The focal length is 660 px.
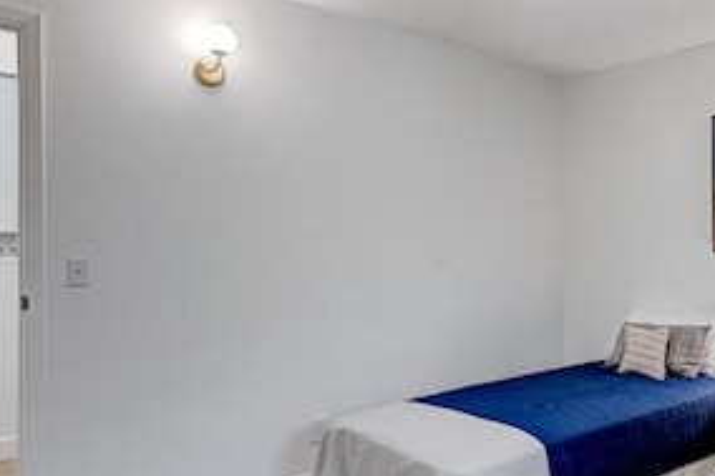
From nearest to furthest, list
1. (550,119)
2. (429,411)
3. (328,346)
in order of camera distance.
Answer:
(429,411) → (328,346) → (550,119)

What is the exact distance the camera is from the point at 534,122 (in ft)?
14.1

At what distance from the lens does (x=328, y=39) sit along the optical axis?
348cm

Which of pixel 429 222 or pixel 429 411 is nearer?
pixel 429 411

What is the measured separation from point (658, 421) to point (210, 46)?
8.28 ft

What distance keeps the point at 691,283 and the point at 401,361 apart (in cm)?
175

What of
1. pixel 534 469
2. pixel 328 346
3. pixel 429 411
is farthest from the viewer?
pixel 328 346

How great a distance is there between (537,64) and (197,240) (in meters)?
2.37

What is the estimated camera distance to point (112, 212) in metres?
2.97

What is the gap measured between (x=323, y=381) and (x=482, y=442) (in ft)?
3.93

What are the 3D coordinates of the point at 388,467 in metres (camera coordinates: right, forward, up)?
(0.13, 2.49, -0.85)

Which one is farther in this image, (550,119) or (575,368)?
(550,119)

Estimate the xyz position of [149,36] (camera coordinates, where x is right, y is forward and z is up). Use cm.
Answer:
(-81, 307, 83)

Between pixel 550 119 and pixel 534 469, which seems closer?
pixel 534 469

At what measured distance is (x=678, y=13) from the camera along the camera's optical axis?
3.04 m

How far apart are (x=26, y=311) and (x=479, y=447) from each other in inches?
68.8

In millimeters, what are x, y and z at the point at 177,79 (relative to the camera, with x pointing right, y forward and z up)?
(-714, 3119, 672)

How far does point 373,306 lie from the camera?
360cm

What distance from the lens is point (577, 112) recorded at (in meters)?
4.31

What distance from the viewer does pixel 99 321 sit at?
116 inches

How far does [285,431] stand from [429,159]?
163cm

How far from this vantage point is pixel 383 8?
11.1 feet

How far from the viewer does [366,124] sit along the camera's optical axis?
3.58 m
